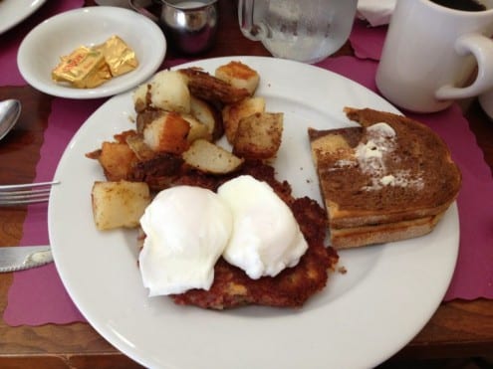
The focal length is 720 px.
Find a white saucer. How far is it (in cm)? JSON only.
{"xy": [89, 34], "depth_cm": 60.3}
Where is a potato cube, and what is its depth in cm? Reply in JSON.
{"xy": [211, 158], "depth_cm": 49.4}
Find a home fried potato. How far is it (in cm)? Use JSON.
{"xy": [211, 88], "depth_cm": 51.3}
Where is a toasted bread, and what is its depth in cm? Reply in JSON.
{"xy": [382, 178], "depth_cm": 48.6}
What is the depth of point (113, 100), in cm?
53.4
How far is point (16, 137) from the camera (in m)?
0.542
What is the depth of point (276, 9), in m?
0.587
